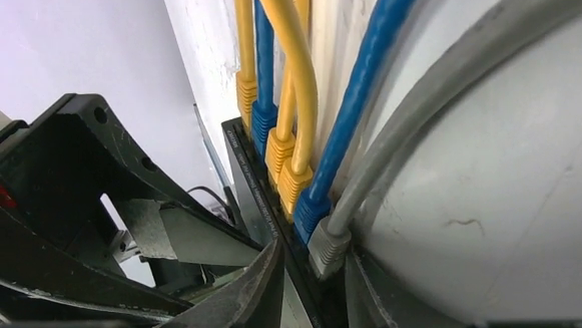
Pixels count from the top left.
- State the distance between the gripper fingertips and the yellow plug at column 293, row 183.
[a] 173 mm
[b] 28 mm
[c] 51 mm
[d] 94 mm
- b
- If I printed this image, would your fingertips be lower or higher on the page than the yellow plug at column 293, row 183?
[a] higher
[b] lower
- b
